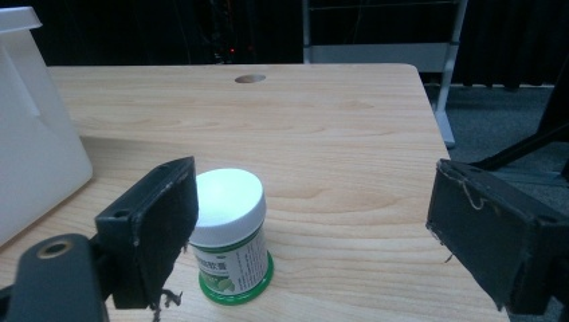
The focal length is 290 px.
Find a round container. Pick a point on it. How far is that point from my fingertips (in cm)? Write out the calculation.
Where the fingertips would meet: at (307, 177), depth ≈ 11.2 cm
Round container: at (231, 254), depth ≈ 12.5 cm
Forward = object depth - fingertip depth = 12.5 - 11.2 = 1.3 cm
Right of the fingertips ≈ -3.1 cm
Down from the fingertips ≈ 3.4 cm
Straight-line distance = sqrt(forward^2 + right^2 + down^2) = sqrt(1.3^2 + (-3.1)^2 + 3.4^2) = 4.8 cm
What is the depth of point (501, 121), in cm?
160.6
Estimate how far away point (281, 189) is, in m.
0.215
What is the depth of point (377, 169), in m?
0.228
